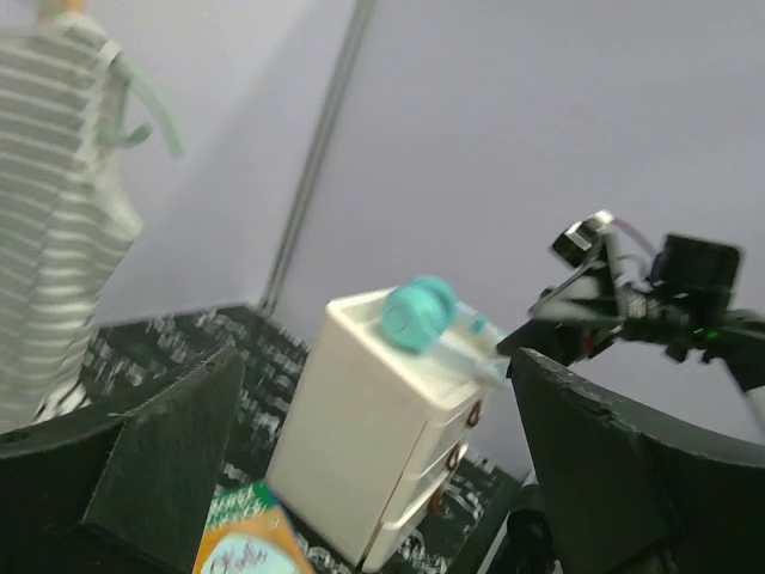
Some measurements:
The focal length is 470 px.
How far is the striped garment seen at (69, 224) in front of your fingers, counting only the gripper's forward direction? About 23.6 centimeters
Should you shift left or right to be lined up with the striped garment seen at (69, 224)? Left
